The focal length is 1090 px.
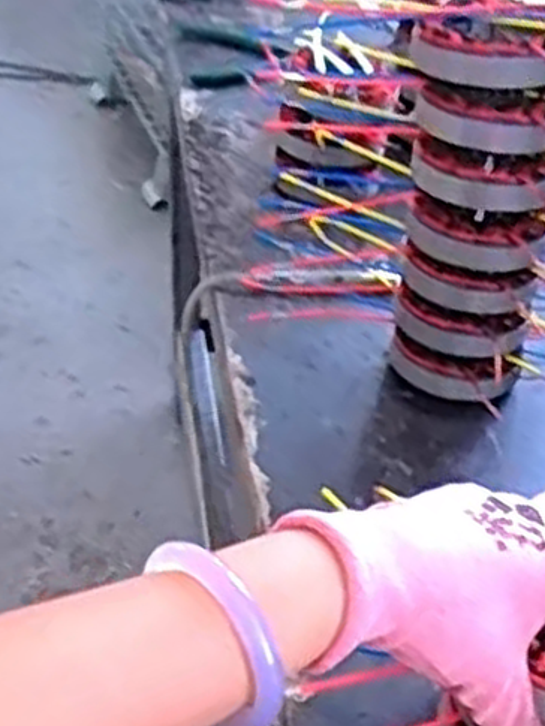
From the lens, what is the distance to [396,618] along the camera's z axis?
0.374 m

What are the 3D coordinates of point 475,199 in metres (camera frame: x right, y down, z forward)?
(0.115, -0.092, 0.617)

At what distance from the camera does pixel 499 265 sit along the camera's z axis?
0.627m

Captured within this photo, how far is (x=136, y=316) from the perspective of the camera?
6.002ft

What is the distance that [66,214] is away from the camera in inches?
74.58

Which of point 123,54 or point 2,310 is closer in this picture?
point 2,310

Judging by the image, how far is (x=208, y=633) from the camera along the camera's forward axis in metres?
0.344

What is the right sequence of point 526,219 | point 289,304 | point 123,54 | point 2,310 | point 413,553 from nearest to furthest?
1. point 413,553
2. point 526,219
3. point 289,304
4. point 2,310
5. point 123,54

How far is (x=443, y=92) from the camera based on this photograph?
60.3cm

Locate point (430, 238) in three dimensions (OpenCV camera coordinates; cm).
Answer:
(9.3, -7.3, 64.0)

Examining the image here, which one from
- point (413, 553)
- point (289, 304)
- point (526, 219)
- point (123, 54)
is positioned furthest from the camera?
point (123, 54)

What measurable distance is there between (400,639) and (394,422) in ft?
1.013

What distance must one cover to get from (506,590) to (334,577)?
0.073m

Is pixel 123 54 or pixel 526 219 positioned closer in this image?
pixel 526 219

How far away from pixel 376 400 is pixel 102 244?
124.7 centimetres

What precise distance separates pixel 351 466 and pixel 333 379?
7.8 cm

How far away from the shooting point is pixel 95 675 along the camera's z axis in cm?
32.7

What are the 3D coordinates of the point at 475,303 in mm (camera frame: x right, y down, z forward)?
(121, -36, 646)

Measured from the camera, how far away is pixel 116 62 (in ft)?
7.387

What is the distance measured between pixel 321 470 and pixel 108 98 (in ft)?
5.871

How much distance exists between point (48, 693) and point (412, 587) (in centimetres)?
12.6

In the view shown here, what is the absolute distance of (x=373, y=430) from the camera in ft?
2.217

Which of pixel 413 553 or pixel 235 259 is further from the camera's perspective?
pixel 235 259
